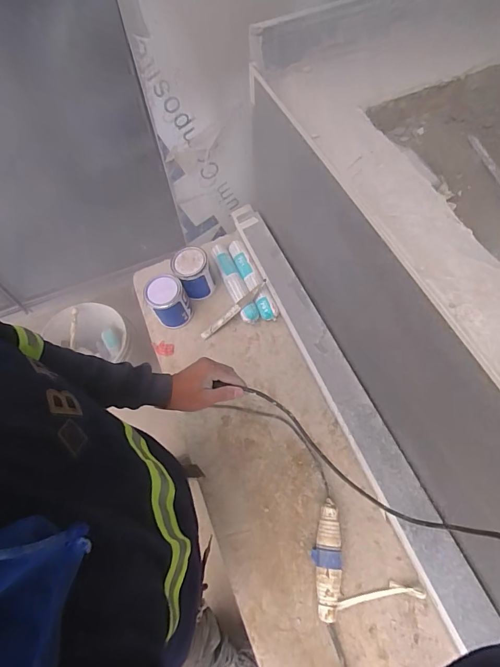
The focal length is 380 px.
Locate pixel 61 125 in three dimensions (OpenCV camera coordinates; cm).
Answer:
(-61.3, -67.7, 125.1)

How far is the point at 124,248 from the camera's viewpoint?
1.473 metres

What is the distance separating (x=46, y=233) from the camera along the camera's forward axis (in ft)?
4.847

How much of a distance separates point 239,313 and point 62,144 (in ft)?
2.902

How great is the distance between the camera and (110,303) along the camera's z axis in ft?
4.900

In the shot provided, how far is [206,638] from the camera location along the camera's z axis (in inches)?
29.43

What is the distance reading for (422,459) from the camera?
30.61 inches

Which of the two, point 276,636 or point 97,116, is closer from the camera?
point 276,636

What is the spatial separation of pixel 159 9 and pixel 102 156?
0.500 meters

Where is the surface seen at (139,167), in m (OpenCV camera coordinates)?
(-0.356, -0.534, 1.238)

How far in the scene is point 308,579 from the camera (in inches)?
30.67

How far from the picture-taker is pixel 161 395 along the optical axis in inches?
22.80

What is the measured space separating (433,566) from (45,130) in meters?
1.622

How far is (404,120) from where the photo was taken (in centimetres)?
89.0

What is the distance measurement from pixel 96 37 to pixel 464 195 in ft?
3.154

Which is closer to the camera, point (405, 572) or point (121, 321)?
point (405, 572)

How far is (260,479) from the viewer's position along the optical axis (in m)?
0.884

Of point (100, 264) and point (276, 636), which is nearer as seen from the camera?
point (276, 636)

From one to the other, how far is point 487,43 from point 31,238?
1.559 metres

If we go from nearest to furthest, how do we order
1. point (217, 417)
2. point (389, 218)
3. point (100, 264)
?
point (389, 218) < point (217, 417) < point (100, 264)

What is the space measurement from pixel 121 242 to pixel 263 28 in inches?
35.56

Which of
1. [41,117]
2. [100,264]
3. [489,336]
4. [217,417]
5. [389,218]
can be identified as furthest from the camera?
[100,264]

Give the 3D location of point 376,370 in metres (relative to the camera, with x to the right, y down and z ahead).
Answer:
(0.283, 0.084, 0.860)
